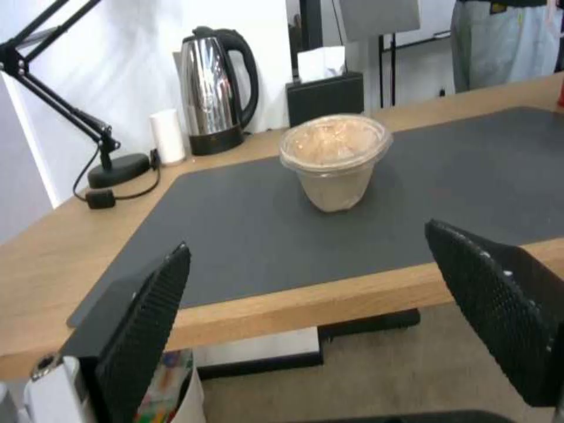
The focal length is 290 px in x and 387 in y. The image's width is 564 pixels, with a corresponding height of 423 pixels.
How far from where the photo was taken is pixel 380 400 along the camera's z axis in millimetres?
1099

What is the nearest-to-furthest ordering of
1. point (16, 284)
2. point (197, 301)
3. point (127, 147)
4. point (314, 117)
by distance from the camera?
point (197, 301) < point (16, 284) < point (314, 117) < point (127, 147)

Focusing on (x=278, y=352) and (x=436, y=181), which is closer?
(x=436, y=181)

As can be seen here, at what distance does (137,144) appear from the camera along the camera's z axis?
90.9 centimetres

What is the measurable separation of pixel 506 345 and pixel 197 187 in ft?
1.772

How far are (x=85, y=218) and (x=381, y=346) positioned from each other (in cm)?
119.0

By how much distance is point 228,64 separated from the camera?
75.0cm

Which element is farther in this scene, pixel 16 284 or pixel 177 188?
pixel 177 188

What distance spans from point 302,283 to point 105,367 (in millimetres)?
229

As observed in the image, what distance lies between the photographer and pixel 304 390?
1.171 m

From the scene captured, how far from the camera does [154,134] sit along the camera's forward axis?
0.716 metres

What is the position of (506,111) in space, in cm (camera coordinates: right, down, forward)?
(49.4, -17.4, 62.6)

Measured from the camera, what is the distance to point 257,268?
1.044 feet

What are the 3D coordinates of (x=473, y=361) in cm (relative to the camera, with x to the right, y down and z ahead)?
(79.0, 44.5, 118.0)

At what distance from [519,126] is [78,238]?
0.803 metres

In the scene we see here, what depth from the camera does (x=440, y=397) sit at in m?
1.085

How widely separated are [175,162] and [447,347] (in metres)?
1.230

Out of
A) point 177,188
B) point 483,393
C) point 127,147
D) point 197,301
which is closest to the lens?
point 197,301

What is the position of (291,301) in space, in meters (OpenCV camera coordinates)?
(0.009, 0.059, 0.268)

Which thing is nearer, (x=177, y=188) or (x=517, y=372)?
(x=517, y=372)

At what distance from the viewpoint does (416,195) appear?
0.388 meters

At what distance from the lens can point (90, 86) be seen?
0.856m

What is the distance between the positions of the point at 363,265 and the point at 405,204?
0.411ft
